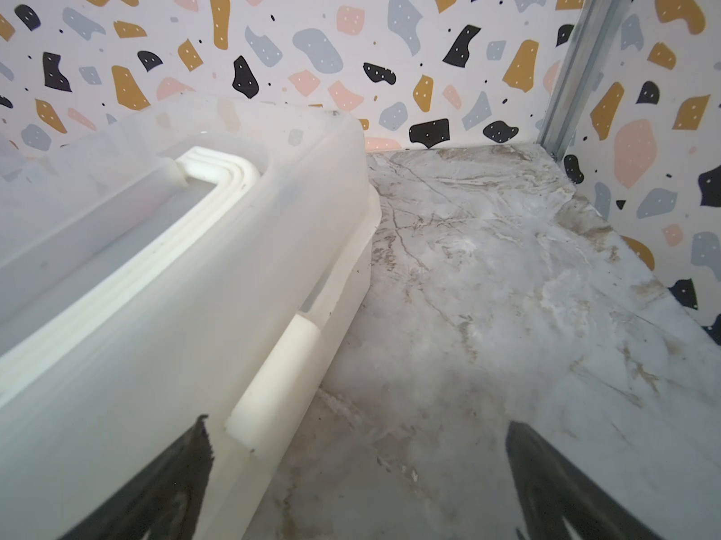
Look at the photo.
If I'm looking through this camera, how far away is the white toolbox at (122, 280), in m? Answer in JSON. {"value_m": 0.103}
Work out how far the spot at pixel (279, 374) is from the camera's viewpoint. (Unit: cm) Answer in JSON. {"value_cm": 13.5}
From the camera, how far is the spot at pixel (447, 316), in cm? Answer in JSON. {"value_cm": 23.1}
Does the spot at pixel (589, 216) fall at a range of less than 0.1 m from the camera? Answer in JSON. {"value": false}
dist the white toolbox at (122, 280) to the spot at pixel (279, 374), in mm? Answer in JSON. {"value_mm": 68}
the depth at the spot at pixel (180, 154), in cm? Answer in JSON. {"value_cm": 18.5}
